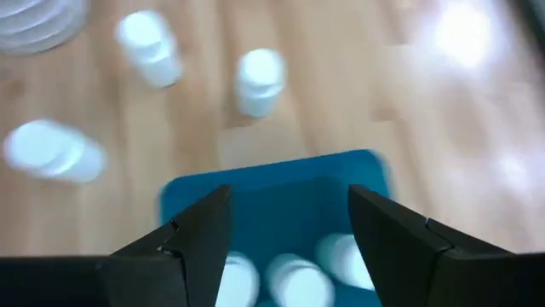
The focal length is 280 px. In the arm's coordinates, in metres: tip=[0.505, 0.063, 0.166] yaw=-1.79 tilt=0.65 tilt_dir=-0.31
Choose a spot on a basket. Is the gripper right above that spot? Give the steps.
Basket: at (272, 200)
Where the gripper would land: (269, 221)
Error right in the image ≈ 0.003 m
Error up in the image ≈ 0.020 m
Image right, in the arm's axes = (cos(yaw), sin(yaw)) = (cos(-1.79), sin(-1.79)) = (-0.217, -0.976)
Image up, in the arm's axes = (-sin(yaw), cos(yaw)) = (0.976, -0.217)
Move = error right · image right + error up · image up = 0.003 · (-0.217, -0.976) + 0.020 · (0.976, -0.217) = (0.019, -0.007) m
Target = tip + move = (0.505, 0.063) + (0.019, -0.007) = (0.524, 0.056) m
Distance to move = √(0.019² + (-0.007)²) = 0.02025 m
Lined up (within 0.02 m)? 0.02025 ≥ 0.02, so no
